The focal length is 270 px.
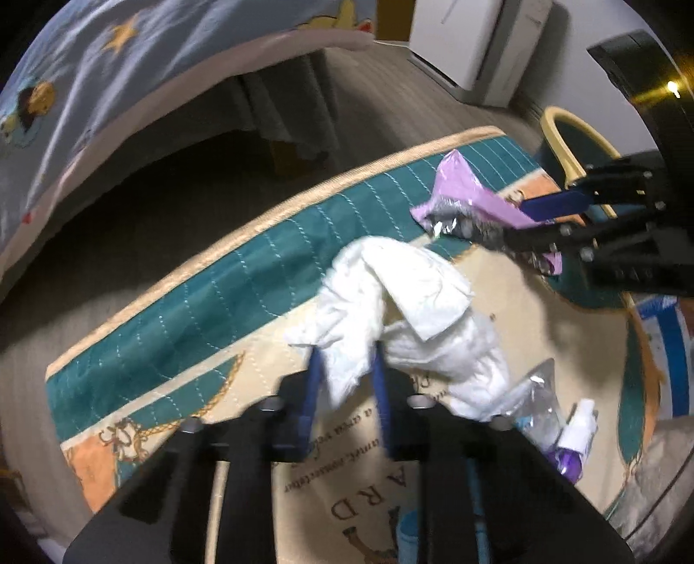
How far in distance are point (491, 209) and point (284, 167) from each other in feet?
1.317

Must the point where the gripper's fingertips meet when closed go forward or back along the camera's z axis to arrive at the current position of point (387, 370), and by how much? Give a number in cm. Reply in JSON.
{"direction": "back", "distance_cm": 3.1}

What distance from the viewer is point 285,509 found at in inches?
4.09

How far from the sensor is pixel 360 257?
12.5 centimetres

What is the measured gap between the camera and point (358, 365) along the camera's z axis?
11.4 centimetres

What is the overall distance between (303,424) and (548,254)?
183 millimetres

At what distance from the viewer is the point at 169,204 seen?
1.451ft

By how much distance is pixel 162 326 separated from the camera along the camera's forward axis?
4.86 inches

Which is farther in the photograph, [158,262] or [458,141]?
[158,262]

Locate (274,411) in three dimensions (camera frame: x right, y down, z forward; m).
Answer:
(-0.023, 0.039, 0.075)

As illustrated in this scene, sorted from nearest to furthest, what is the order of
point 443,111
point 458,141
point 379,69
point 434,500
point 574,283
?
point 434,500 < point 574,283 < point 458,141 < point 443,111 < point 379,69

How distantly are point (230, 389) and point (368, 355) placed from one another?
7.6cm

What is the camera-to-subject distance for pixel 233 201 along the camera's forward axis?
0.446 metres

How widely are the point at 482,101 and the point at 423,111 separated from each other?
26.8cm

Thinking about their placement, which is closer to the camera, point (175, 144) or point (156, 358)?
point (156, 358)

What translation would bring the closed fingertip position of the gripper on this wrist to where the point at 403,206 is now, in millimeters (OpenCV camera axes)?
(37, -87, 37)

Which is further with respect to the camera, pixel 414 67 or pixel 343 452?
pixel 414 67

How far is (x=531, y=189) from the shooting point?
0.184 m

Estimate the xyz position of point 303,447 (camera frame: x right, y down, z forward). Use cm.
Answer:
(-1.3, 4.6, 6.6)

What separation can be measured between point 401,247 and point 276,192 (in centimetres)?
40.0

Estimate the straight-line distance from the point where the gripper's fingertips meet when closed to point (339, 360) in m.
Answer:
0.014

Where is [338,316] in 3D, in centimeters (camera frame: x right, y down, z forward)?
(-0.4, 1.4, 12.2)

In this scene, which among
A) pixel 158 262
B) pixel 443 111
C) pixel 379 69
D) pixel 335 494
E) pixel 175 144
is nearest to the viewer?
pixel 335 494

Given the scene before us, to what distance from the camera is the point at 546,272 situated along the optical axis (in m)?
0.155

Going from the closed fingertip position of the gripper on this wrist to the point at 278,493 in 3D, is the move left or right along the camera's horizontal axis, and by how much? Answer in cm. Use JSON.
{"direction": "left", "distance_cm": 3.6}

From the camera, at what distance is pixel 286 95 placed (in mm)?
281

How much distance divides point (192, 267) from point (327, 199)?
9.4cm
